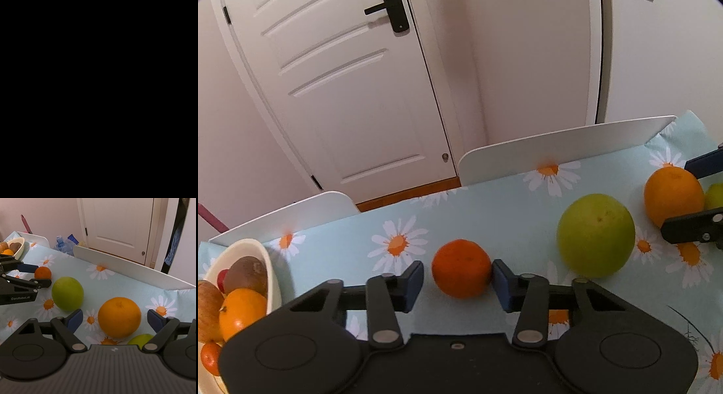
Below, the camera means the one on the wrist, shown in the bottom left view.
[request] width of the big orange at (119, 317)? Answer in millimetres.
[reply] Approx. 57 mm
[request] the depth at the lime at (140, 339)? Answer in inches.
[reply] Approx. 5.0 in
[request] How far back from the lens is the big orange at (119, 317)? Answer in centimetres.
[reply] Approx. 14.5 cm
